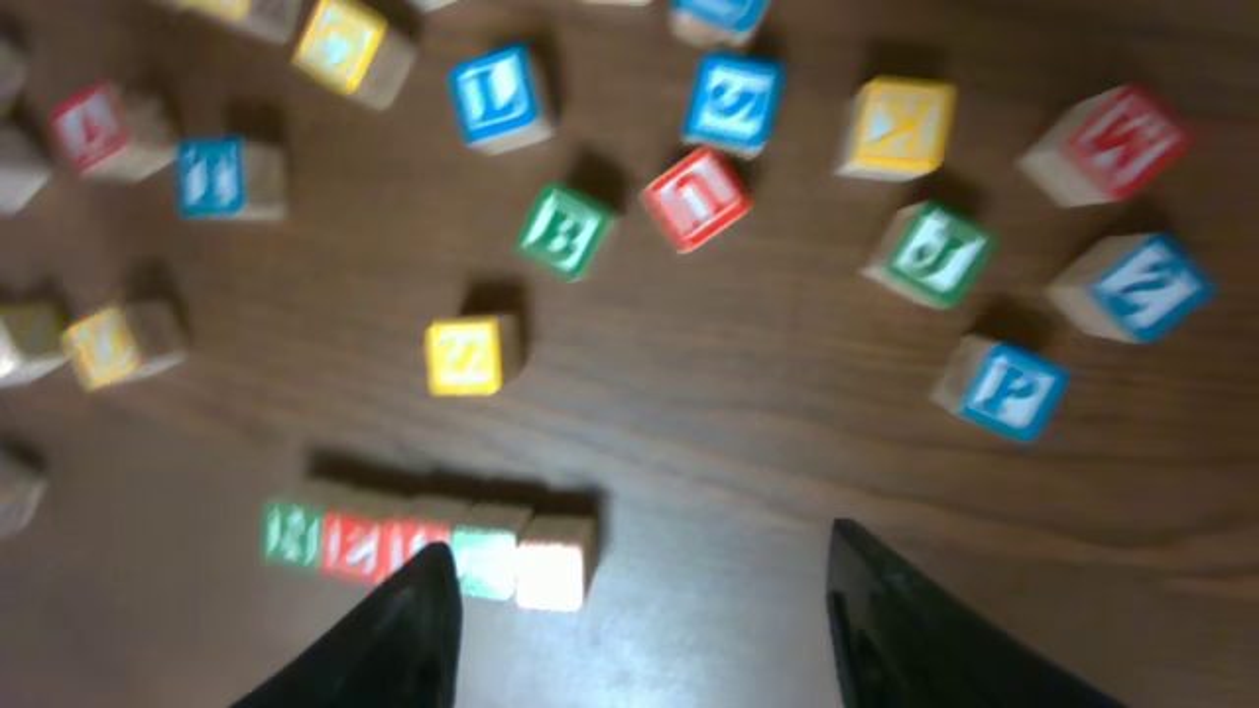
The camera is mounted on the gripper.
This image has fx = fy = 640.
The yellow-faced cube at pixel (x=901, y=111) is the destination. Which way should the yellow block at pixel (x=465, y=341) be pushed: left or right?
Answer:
right
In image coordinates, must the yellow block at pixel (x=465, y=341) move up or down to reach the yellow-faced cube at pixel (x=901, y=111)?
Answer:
up
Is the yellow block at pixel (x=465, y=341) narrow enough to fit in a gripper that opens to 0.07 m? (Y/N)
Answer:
Y
